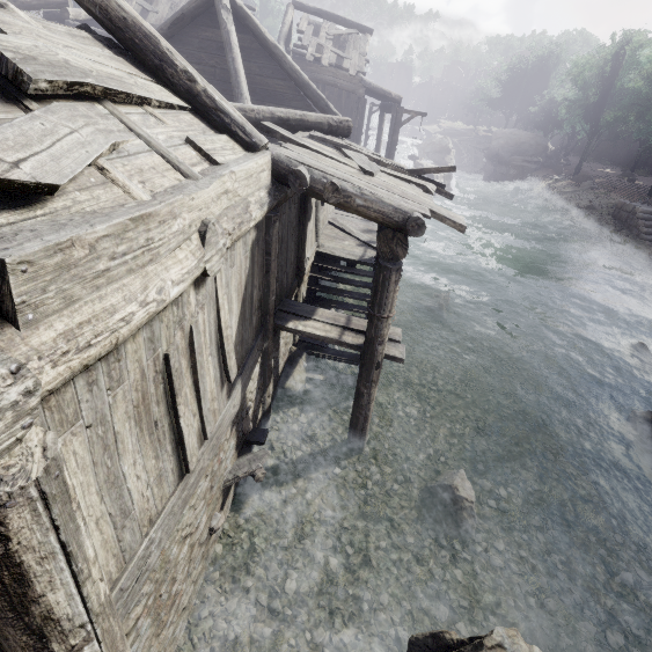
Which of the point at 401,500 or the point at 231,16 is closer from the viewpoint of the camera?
the point at 401,500

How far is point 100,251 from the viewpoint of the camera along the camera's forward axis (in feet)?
7.83

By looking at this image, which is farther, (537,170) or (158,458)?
(537,170)

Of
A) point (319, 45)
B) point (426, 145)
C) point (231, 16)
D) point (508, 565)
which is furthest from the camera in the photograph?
point (426, 145)

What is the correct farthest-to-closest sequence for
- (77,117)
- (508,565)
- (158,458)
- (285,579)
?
(508,565)
(285,579)
(158,458)
(77,117)

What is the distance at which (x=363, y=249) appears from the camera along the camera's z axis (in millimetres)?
11765

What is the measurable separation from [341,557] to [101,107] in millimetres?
7042

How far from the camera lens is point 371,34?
74.9 feet

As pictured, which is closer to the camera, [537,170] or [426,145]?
[537,170]

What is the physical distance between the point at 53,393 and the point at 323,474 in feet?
20.3

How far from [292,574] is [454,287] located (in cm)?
1378

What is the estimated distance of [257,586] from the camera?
5.72m

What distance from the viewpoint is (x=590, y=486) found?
837 cm

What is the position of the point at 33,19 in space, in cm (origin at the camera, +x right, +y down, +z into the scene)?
(-295, -309, 387)

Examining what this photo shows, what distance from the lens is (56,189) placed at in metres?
2.29

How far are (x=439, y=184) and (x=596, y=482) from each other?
792 cm

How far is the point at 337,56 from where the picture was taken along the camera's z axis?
20.7 m

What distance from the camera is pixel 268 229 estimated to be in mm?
5929

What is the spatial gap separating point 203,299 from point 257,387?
3306 millimetres

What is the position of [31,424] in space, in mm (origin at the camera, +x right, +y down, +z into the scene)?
(-1551, 521, 1979)

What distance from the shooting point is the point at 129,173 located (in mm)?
3144

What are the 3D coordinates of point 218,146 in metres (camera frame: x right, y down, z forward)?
(-1.31, -2.18, 4.59)

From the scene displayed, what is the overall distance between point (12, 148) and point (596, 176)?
48.7 metres
